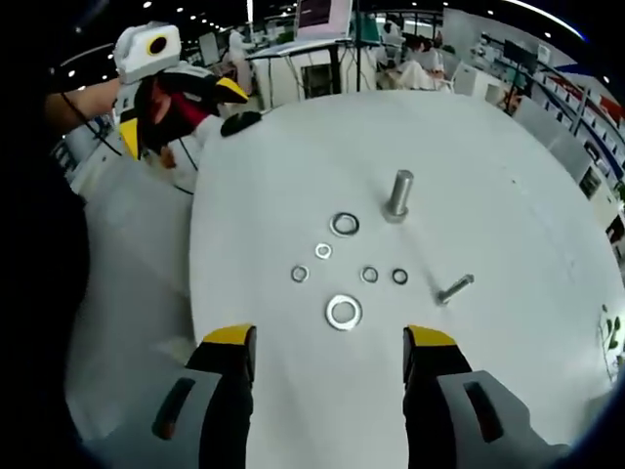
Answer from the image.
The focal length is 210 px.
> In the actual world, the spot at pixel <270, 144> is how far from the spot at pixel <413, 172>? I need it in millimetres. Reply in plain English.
264 mm or so.
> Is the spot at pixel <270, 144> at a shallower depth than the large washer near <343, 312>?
No.
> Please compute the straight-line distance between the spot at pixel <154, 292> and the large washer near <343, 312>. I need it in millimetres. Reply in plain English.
Best guess: 223 mm.
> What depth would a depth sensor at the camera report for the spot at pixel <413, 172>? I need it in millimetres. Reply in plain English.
I'd say 285 mm.
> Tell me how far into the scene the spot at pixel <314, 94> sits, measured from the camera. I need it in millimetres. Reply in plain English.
I'd estimate 2013 mm.
